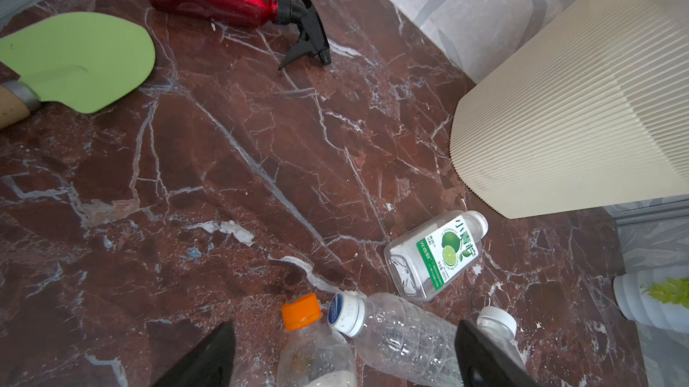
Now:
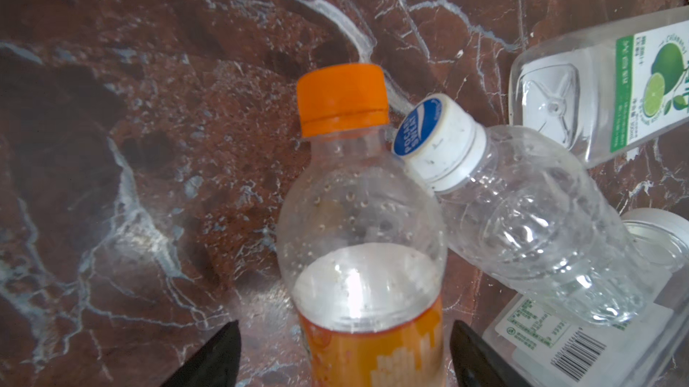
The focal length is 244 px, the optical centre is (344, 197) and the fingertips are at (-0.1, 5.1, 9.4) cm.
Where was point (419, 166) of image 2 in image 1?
[338, 328]
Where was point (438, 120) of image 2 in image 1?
[341, 308]
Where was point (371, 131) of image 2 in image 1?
[315, 321]
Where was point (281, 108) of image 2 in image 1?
[272, 310]
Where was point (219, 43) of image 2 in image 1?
[243, 289]
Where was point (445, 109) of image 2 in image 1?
[343, 302]
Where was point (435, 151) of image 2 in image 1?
[343, 321]
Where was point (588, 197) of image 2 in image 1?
[416, 324]
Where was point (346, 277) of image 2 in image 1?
out of view
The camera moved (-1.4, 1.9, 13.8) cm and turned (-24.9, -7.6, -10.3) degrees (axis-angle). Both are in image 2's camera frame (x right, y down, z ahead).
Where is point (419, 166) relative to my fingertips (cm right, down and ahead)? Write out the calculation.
Same point in image 1: (338, 328)
Lens distortion: small
Corrected for the turn = (338, 328) rotated by (24.9, 7.6, 10.3) degrees = (358, 212)
Shift in x = 358 − 419 = -61 px
Pixels from centre = 358 − 344 = 14 px
Depth = (focal length × move right − pixels from centre × move ahead) ÷ shift = (244 × (-1.4) − 14 × 13.8) ÷ (-61) = (-341.6 − 193.2) ÷ (-61) = -534.8 ÷ (-61) = 8.8 cm
Right of the camera = (x − centre x) × depth ÷ focal length = (419 − 344) × 8.8 ÷ 244 = 2.7 cm
Down from the camera = (y − centre y) × depth ÷ focal length = (166 − 197) × 8.8 ÷ 244 = -1.1 cm
Offset = (right, down, depth) − fingertips = (2.7, -1.1, 8.8) − (-0.1, 5.1, 9.4) = (2.8, -6.2, -0.6) cm
Would closing now pinch that exact spot? no
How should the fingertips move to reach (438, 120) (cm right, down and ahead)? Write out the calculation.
Same point in image 1: (341, 308)
Lens distortion: small, but non-square pixels can throw off triangulation
Estimated depth ≈ 8.5 cm
Right of the camera ≈ 3.3 cm
Down from the camera ≈ -2.5 cm
Offset = (right, down, depth) − fingertips = (3.3, -2.5, 8.5) − (-0.1, 5.1, 9.4) = (3.4, -7.6, -0.9) cm
Would closing now pinch that exact spot? no
